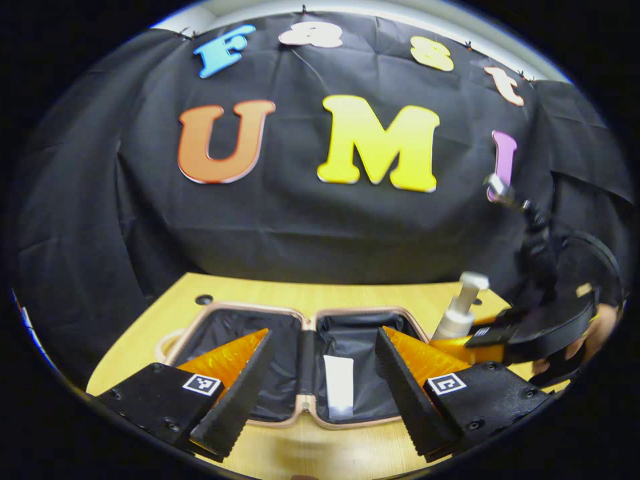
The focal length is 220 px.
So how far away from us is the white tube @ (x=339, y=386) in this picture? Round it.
27 cm.
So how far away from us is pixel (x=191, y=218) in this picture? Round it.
55 cm.
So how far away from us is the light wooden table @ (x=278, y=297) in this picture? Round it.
56 cm.
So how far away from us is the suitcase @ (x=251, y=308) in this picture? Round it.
42 cm.
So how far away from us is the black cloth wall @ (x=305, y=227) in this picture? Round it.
58 cm.
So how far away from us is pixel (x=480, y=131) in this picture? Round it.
48 cm.
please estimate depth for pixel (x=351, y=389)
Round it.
26 cm.
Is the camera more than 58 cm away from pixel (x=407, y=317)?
No.
